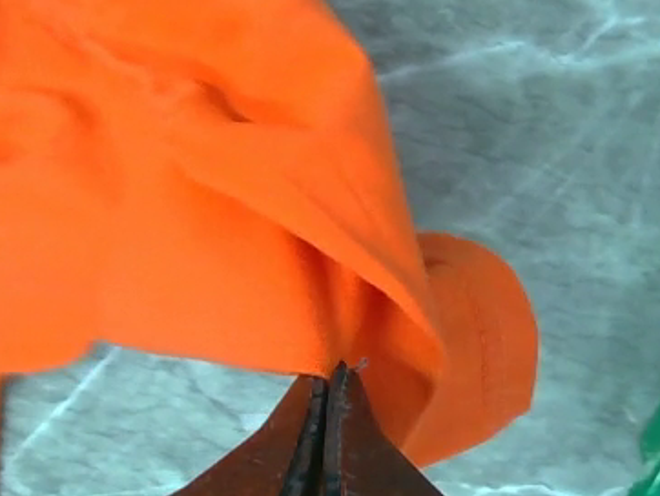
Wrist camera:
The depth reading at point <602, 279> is 0.28m.
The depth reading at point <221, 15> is 0.25m.
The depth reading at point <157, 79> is 0.26m.
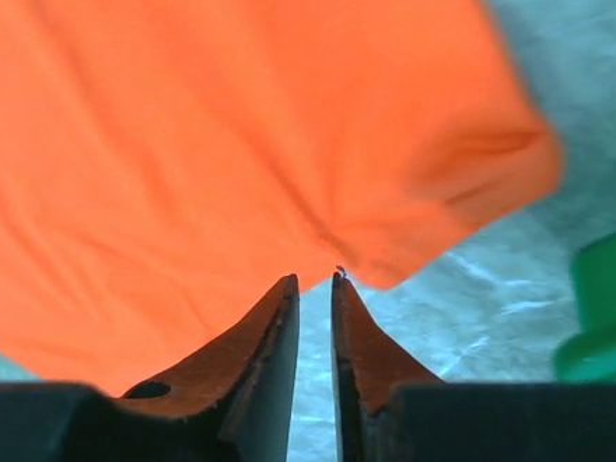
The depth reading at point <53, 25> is 0.20m.
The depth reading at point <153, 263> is 0.27m.
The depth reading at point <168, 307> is 0.29m.
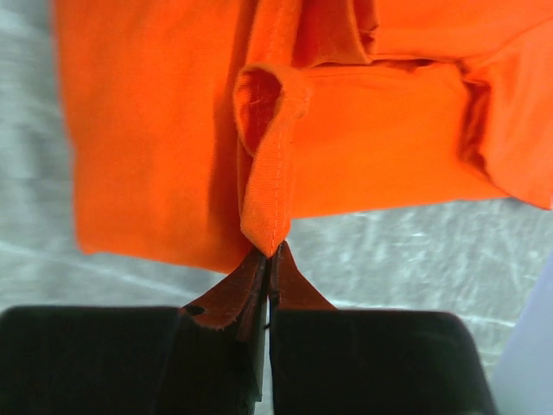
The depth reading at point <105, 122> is 0.15m.
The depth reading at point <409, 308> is 0.33m.
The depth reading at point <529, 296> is 0.41m.
